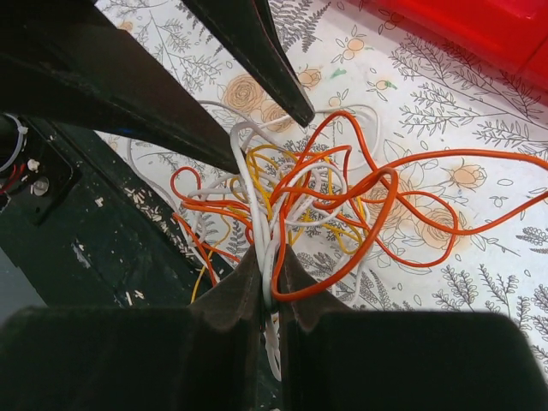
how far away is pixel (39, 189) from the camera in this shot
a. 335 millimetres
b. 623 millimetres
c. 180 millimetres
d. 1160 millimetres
a.

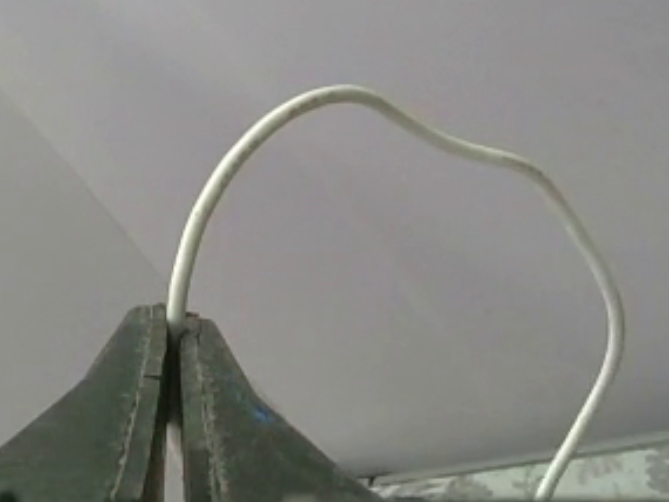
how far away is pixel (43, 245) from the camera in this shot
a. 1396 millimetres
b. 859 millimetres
b.

